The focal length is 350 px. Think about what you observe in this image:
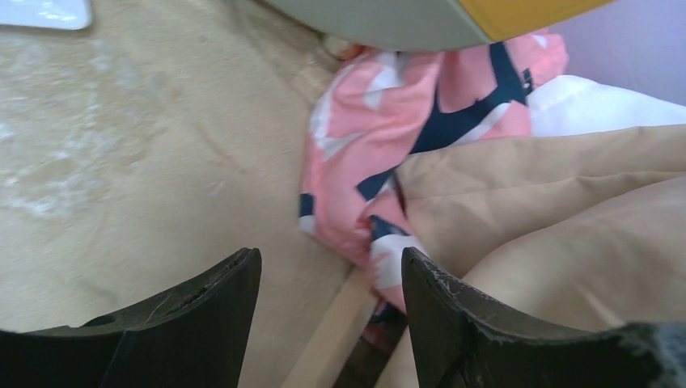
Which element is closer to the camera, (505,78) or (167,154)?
(167,154)

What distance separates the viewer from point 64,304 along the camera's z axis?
0.432ft

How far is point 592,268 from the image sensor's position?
12.6cm

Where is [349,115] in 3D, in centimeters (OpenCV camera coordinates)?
(0.1, -4.5, 19.0)

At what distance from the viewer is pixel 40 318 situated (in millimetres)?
127

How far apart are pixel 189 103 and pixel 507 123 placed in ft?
0.55

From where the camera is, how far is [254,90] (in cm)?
18.4

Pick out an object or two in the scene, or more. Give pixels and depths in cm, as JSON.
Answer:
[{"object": "hanging tan garment", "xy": [550, 210], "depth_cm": 19.1}, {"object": "shorts", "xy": [380, 137], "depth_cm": 18.1}]

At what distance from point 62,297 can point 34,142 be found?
0.06 metres

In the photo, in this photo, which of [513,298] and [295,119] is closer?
[513,298]

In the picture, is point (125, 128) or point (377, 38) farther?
point (377, 38)

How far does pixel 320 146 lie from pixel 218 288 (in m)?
0.11

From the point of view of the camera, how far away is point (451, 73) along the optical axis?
196 millimetres

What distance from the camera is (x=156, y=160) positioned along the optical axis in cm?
15.3

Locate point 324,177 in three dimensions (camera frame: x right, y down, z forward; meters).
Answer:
(-0.012, -0.010, 0.181)

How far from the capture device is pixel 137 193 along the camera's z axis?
0.487 ft

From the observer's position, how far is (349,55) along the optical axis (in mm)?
209

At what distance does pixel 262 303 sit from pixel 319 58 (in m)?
0.14
